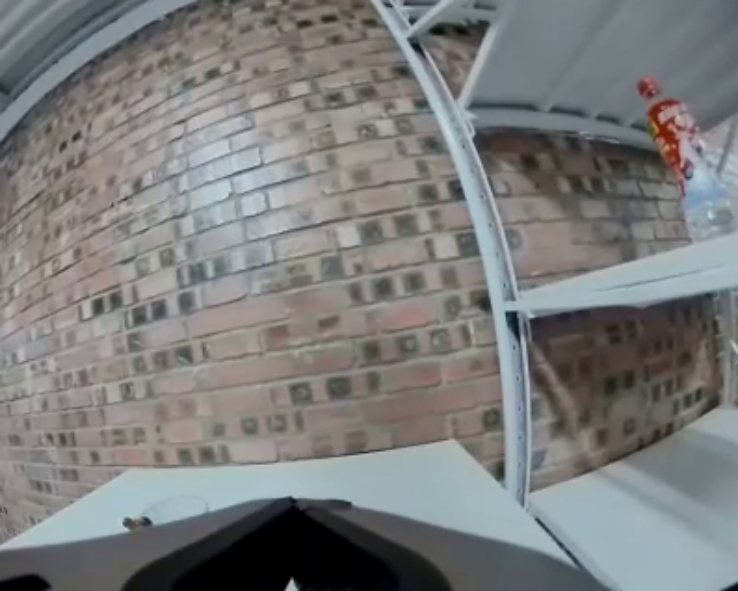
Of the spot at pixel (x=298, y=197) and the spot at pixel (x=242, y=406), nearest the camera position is the spot at pixel (x=242, y=406).
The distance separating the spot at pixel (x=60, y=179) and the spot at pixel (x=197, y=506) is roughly one hundred thirteen centimetres.
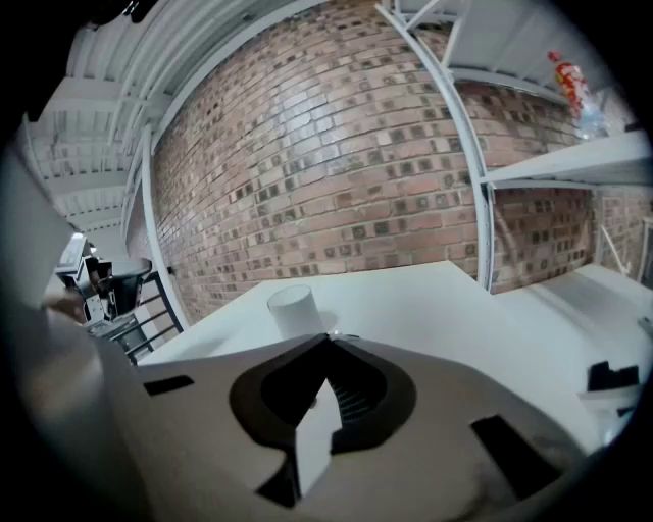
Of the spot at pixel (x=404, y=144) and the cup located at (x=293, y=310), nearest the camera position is the cup located at (x=293, y=310).
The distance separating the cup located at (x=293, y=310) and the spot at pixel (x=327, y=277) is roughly thirty-six centimetres.
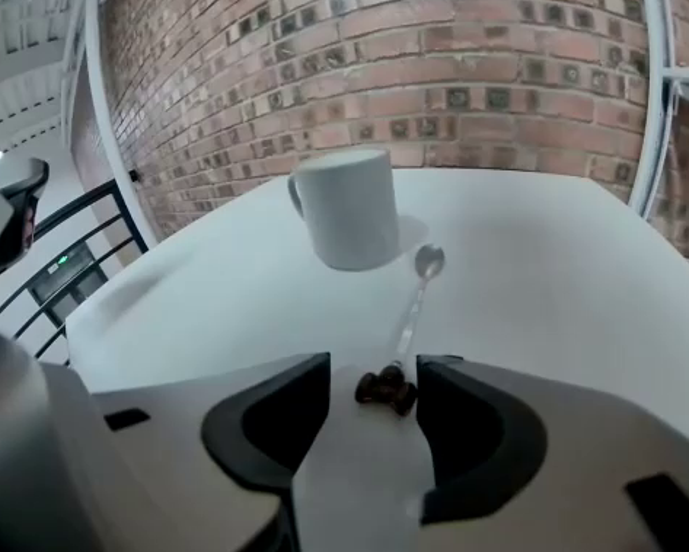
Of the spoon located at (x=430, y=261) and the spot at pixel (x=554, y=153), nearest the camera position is the spoon located at (x=430, y=261).
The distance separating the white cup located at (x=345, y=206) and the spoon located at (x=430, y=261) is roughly nine centimetres.
